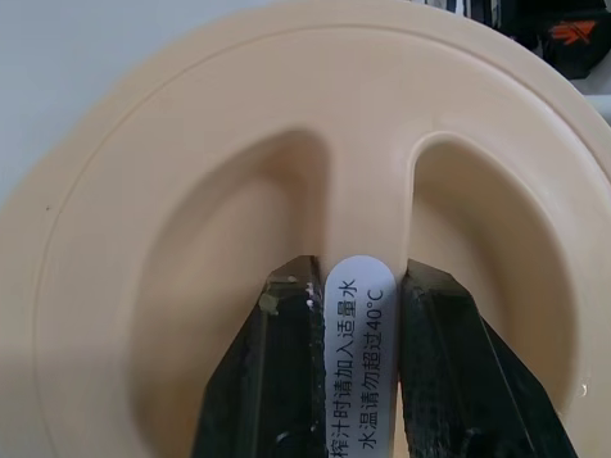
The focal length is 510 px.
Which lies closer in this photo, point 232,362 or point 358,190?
point 232,362

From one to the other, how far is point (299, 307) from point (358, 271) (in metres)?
0.017

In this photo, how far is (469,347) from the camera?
0.230 ft

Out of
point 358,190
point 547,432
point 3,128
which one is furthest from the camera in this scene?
point 3,128

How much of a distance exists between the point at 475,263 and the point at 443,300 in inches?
1.39

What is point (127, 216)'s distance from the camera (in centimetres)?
9.2

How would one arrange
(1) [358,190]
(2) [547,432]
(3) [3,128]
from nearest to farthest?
(2) [547,432] < (1) [358,190] < (3) [3,128]

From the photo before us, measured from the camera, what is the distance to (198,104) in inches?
3.78

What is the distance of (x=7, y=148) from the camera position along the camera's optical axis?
0.259m

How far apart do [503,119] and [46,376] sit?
0.324 feet

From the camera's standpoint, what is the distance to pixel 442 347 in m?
0.071

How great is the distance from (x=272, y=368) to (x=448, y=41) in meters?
0.074

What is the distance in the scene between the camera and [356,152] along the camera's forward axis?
0.314 ft

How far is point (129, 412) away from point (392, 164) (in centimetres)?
6.7

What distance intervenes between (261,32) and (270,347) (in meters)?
0.062

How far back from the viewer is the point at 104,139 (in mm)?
93

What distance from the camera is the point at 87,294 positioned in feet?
0.297

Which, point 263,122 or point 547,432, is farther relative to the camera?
point 263,122

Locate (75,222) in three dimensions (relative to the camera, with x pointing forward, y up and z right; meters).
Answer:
(0.091, 0.001, -0.042)

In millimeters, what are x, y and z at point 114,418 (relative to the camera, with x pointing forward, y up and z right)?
(90, -34, -34)

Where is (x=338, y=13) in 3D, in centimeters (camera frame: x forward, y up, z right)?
(10.0, 4.3, 0.6)

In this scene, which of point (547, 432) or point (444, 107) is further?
point (444, 107)

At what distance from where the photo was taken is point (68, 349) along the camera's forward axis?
3.51 inches
